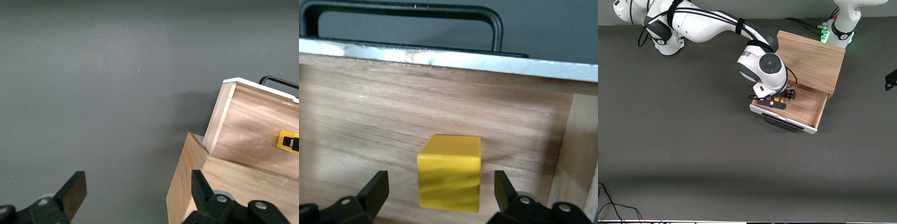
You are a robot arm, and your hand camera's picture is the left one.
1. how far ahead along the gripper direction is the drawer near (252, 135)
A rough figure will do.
The drawer near (252, 135): 32 centimetres.
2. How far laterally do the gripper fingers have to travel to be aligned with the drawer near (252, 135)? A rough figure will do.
Probably 29 centimetres to the right.
